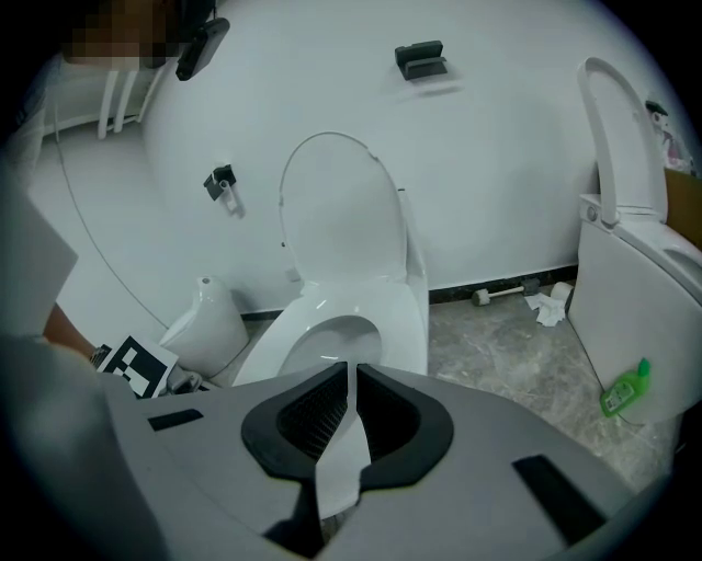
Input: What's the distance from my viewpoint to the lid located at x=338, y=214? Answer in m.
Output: Around 0.409 m
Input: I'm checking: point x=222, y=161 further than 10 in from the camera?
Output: Yes
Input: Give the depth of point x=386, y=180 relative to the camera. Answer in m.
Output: Around 0.337 m
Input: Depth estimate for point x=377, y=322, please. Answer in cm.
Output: Around 31.4 cm
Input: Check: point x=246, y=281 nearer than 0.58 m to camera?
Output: No
